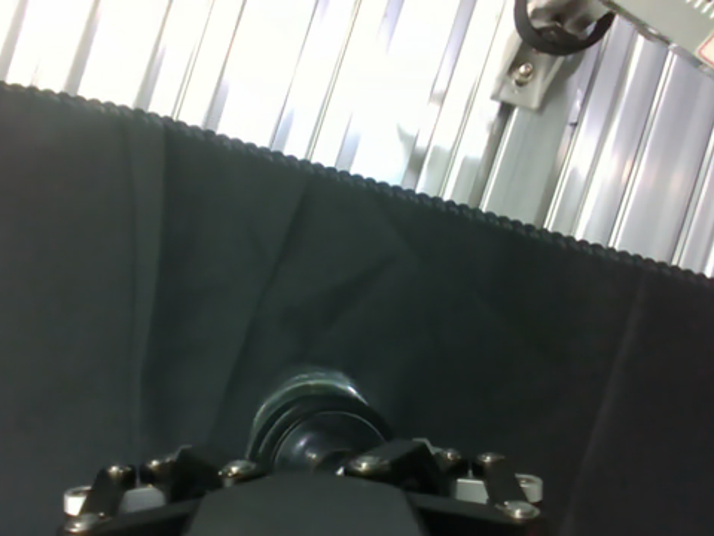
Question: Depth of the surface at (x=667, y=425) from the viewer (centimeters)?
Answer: 39.7 cm

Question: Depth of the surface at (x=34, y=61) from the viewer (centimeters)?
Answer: 36.3 cm

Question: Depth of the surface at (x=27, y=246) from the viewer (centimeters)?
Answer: 36.2 cm

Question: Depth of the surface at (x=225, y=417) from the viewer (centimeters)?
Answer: 37.4 cm

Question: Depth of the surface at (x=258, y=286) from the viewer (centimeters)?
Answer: 37.4 cm

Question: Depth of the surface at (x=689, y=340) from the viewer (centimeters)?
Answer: 39.5 cm

